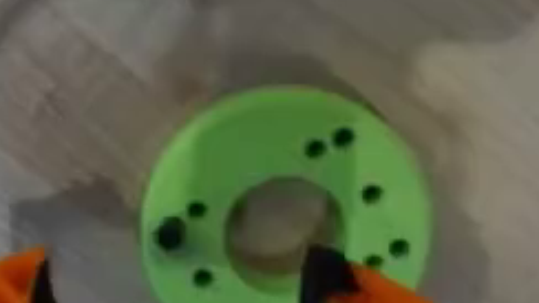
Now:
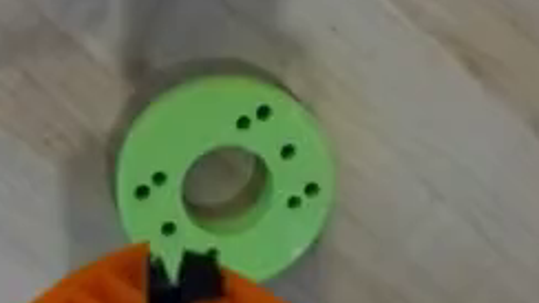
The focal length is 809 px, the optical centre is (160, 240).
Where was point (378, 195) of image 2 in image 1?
[511, 255]
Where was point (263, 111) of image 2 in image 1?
[343, 136]
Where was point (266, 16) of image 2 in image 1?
[357, 17]
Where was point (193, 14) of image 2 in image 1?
[260, 15]
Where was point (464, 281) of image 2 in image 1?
out of view
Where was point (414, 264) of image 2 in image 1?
out of view
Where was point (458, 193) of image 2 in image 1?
out of view
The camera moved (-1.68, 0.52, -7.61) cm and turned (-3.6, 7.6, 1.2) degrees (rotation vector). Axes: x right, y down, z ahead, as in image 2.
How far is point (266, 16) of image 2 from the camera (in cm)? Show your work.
Match in image 1: (357, 17)
Lens distortion: small
Corrected for the turn = (357, 17) rotated by (3.6, -7.6, -1.2) degrees = (244, -36)
Disparity in y = -36 − 16 = -52 px
Pixels from centre = -36 − 240 = -276 px
Depth = (focal length × move down − pixels from centre × move ahead) / disparity = (809 × 0.52 − (-276) × (-7.61)) / (-52) = (420.68 − 2100.36) / (-52) = -1679.68 / (-52) = 32.3 cm
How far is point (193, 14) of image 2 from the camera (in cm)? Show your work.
Match in image 1: (260, 15)
Lens distortion: small
Corrected for the turn = (260, 15) rotated by (3.6, -7.6, -1.2) degrees = (148, -40)
Disparity in y = -40 − 14 = -54 px
Pixels from centre = -40 − 240 = -280 px
Depth = (focal length × move down − pixels from centre × move ahead) / disparity = (809 × 0.52 − (-280) × (-7.61)) / (-54) = (420.68 − 2130.8) / (-54) = -1710.12 / (-54) = 31.7 cm
